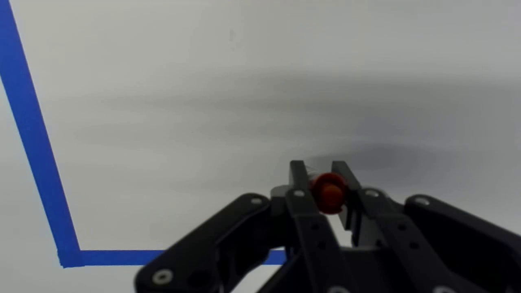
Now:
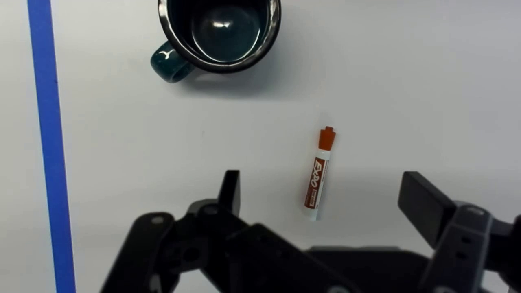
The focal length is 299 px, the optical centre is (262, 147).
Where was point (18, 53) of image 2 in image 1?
out of view
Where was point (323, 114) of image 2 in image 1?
[415, 12]
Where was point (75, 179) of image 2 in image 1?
[47, 98]
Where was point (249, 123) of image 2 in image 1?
[301, 21]
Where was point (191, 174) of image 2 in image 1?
[212, 98]
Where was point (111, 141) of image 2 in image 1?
[90, 43]
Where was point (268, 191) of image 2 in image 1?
[317, 124]
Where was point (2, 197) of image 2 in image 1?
out of view
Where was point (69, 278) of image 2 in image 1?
[60, 220]
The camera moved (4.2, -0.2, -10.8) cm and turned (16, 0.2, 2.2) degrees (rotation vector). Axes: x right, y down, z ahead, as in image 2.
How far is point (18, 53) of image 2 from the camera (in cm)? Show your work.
In image 1: out of view, so can't triangulate
Estimated depth ≈ 32.9 cm
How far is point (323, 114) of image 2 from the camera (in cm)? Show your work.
In image 1: (415, 12)
Lens distortion: small
With the camera's turn undone = (415, 12) rotated by (-16, -0.2, -2.2) degrees = (398, 98)
Shift in x = 398 - 323 = 75 px
Pixels from centre = 398 - 262 = 136 px
Depth = (focal length · move right - pixels from centre · move ahead) / shift = (299 · 4.2 - 136 · (-10.8)) / 75 = (1255.8 - (-1468.8)) / 75 = 2724.6 / 75 = 36.3 cm
